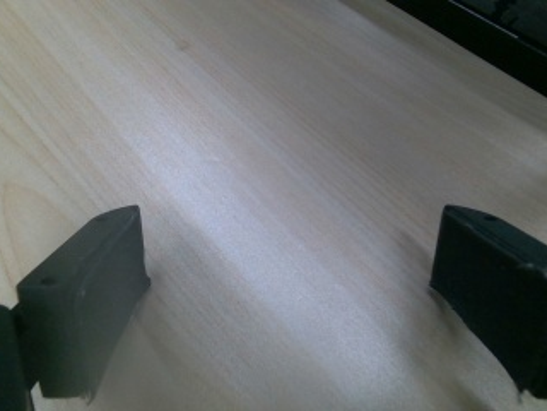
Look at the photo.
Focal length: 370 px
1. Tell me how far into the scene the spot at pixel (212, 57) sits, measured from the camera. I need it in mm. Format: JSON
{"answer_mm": 145}
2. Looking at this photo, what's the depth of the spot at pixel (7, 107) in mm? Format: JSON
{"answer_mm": 130}
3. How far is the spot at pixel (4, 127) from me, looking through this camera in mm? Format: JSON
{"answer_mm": 126}
